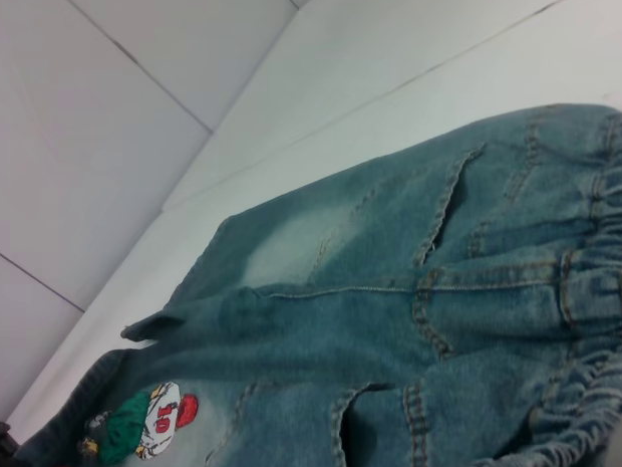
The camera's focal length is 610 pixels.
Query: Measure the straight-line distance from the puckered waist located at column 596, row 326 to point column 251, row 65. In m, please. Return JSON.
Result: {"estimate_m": 1.051}
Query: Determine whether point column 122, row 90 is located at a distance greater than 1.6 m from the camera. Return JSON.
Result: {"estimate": false}
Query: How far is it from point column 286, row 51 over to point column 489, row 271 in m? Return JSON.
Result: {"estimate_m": 0.909}
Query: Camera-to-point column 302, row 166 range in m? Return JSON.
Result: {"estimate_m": 0.651}
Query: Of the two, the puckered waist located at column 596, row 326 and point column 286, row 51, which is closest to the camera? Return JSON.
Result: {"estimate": "puckered waist located at column 596, row 326"}
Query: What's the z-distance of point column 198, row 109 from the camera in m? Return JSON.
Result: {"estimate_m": 1.113}
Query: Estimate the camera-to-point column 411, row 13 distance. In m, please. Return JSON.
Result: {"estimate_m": 0.723}
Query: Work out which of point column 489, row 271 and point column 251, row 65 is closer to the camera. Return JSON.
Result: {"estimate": "point column 489, row 271"}
